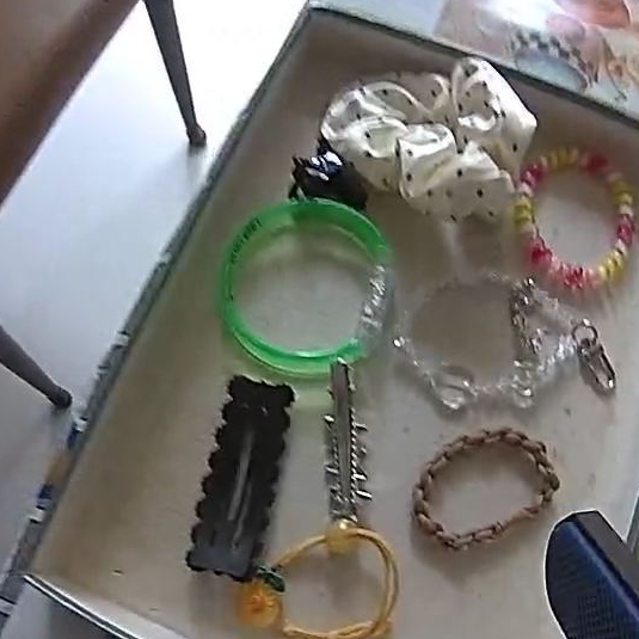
width check, the black hair clip at <243, 471> vs 10 mm: is it wider
True or false?

true

The black hair clip at <243, 471> length? No need to be exact.

79 mm

distance from camera to the black hair clip at <243, 471>? No need to be exact.

292 mm

